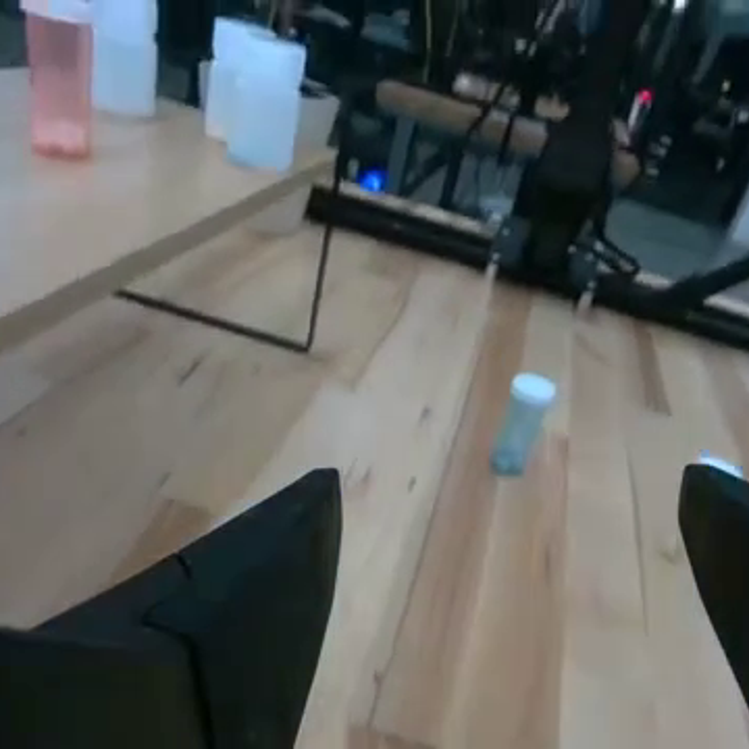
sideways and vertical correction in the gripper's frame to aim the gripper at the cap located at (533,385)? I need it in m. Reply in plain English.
To line the gripper up with the cap located at (533,385) in its own frame, it should move 0.040 m to the right and 0.087 m down.

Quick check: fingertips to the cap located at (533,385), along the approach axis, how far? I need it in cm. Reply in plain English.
For the fingertips to be even with the cap located at (533,385), the arm must advance 28.9 cm.

